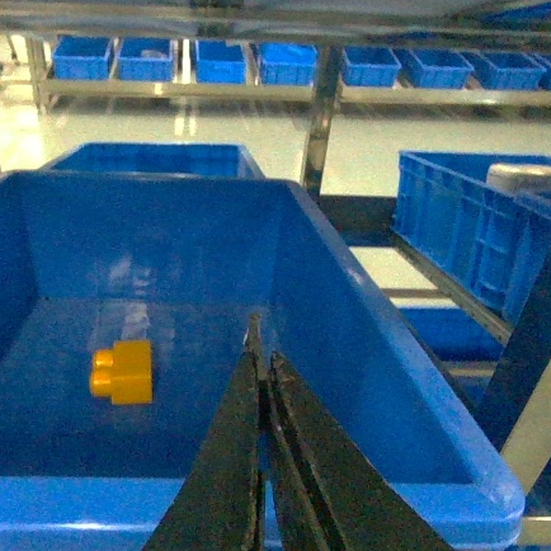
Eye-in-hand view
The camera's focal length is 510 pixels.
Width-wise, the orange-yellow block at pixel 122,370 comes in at 0.059 meters.
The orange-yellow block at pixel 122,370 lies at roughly 0.486 meters from the camera.
